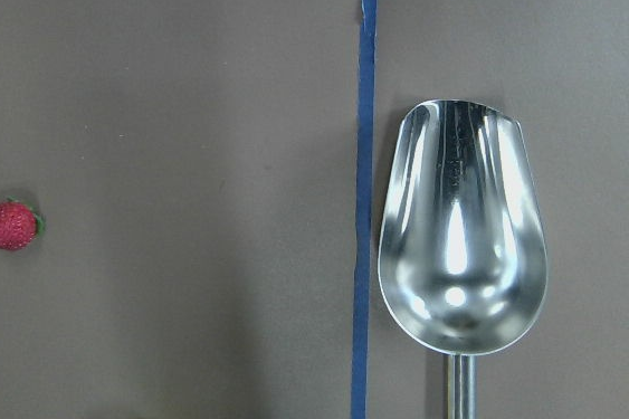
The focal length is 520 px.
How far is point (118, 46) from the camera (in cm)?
32.9
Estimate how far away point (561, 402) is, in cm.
35.0
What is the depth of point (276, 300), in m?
0.347
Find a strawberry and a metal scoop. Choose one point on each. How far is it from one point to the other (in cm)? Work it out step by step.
Strawberry: pixel (11, 224), depth ≈ 32.3 cm
Metal scoop: pixel (461, 256), depth ≈ 31.9 cm
Difference in the image plane ≈ 28.1 cm
Depth difference = 32.3 - 31.9 = 0.4 cm
Straight-line distance = √(difference in the image plane² + depth difference²) = √(28.1² + 0.4²) = 28.1 cm
